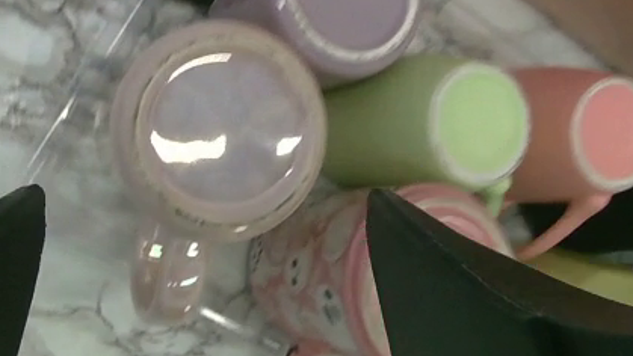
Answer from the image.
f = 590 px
(1) If the light green mug at [443, 118] is towed to the left on screen, is it being pulled toward the mauve mug at [218, 127]?
Solution: yes
(2) Interpolating halfway from the mauve mug at [218, 127] toward the light green mug at [443, 118], is the new point to the right or left of where you started?
Solution: right
(3) Because of the pink mug at [594, 141], which side of the frame is the safe lane, left or right?
Solution: left
